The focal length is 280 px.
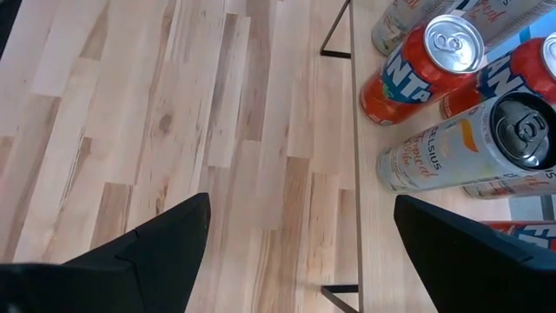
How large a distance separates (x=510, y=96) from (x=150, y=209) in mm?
430

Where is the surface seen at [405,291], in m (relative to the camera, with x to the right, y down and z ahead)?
(0.132, 0.145, 0.300)

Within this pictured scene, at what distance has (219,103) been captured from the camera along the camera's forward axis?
466mm

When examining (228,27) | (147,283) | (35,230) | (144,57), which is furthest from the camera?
(228,27)

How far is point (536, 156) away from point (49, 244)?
53.7 centimetres

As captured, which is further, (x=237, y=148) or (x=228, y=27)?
(x=228, y=27)

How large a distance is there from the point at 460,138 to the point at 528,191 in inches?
5.64

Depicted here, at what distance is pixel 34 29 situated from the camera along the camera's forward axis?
44.1 cm

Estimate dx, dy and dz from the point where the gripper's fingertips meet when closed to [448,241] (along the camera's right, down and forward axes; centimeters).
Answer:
(3.6, 0.5, -3.1)

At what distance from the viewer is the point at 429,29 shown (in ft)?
0.755

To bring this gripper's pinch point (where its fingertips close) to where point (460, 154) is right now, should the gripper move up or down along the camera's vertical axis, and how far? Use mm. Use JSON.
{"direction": "up", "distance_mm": 20}

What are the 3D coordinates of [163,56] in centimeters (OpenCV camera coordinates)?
(-19.8, -16.8, 46.8)

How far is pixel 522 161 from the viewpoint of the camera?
17.8cm

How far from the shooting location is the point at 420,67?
0.233 meters

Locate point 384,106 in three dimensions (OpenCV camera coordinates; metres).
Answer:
(0.109, -0.053, 0.301)

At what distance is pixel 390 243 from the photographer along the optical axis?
0.309 m

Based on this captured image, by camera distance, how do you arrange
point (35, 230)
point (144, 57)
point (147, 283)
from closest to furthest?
point (147, 283) < point (35, 230) < point (144, 57)

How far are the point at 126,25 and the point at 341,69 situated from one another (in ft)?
1.246

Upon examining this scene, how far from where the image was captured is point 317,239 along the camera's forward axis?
445mm

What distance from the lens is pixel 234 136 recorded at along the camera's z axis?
458 millimetres

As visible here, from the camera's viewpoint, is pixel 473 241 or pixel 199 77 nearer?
pixel 473 241

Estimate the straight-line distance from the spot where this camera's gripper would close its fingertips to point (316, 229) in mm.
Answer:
355

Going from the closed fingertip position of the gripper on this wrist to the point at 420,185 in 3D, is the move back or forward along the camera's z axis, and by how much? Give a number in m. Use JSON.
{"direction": "forward", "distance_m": 0.158}

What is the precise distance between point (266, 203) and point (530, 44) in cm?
36.0

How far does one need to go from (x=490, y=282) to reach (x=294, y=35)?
52.1cm

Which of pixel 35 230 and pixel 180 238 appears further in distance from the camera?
pixel 35 230

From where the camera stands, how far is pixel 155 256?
0.067 metres
